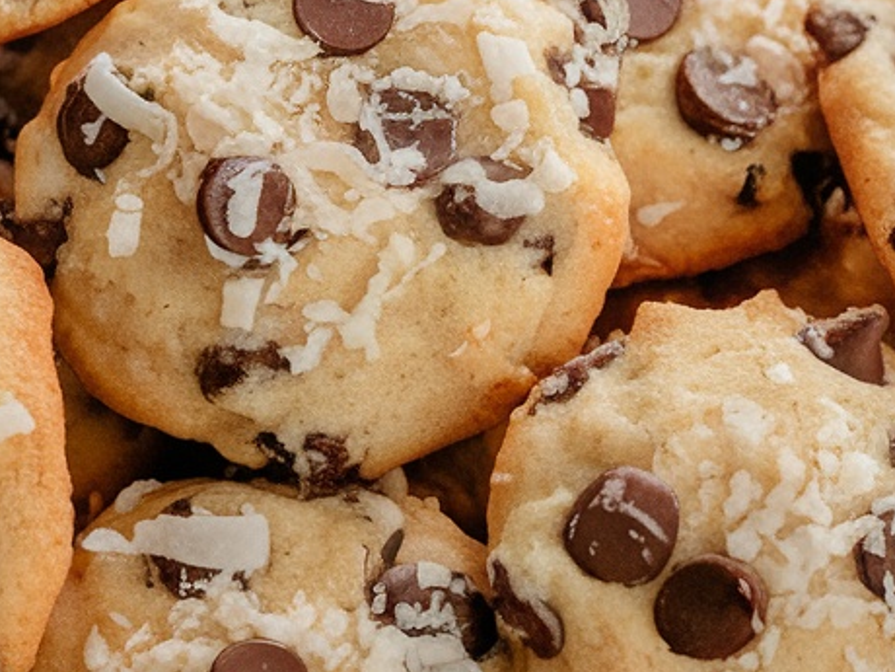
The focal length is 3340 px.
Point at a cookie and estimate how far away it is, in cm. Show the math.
Location: (323, 195)
Endpoints: (47, 258), (594, 139)
Size in the image = sqrt((594 - 47)**2 + (258 - 139)**2) = 560 px
Actual size ~ 5.7 cm
Depth = focal length * actual size / size in the image = 3340 * 5.7 / 560 = 34.0 cm
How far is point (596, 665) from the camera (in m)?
0.33
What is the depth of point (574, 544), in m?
0.33
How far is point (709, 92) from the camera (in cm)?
35.7
